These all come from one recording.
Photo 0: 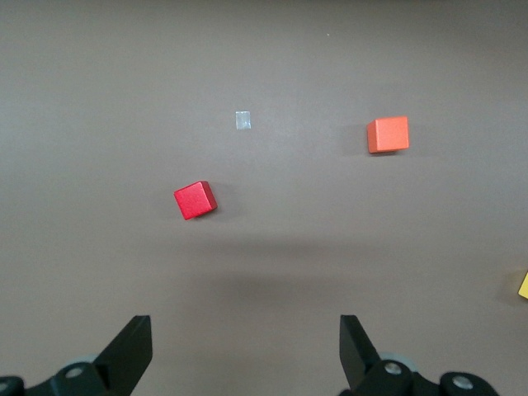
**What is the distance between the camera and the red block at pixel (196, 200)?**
50.7 centimeters

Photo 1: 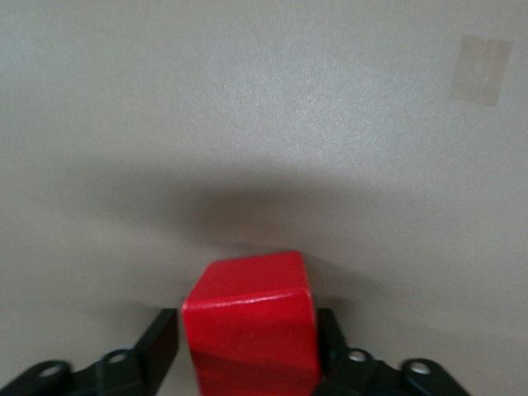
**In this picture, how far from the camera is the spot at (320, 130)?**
15.1 centimeters

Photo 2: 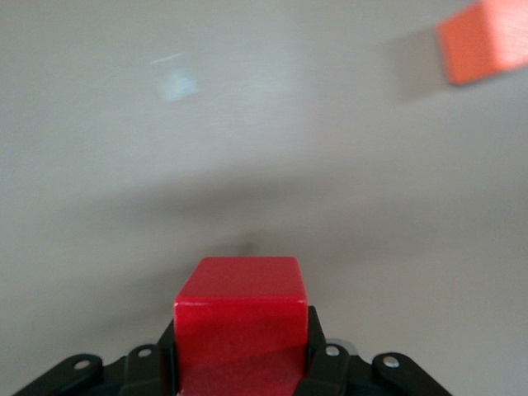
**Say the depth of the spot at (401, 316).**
28.3 centimeters

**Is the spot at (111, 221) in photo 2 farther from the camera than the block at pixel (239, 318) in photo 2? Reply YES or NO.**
YES

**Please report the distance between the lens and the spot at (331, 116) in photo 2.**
24.8 centimeters

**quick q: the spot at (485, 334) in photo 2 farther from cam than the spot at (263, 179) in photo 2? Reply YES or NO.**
YES

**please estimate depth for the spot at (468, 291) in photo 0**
54.8 centimeters

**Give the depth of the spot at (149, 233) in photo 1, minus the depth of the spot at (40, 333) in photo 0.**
-42.0 centimeters

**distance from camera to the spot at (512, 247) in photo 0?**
54.0 centimeters

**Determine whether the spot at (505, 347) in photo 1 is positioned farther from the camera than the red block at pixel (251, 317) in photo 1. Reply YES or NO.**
YES

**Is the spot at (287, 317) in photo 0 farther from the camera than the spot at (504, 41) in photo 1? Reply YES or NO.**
YES

